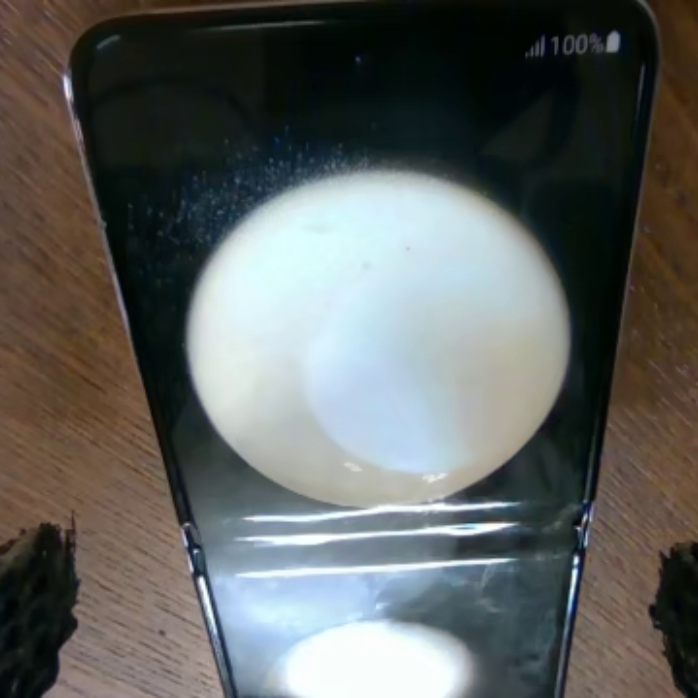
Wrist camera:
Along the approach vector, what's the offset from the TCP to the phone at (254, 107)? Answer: 1.3 cm more.
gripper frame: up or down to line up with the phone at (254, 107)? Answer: You'd move up.
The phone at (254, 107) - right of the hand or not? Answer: no
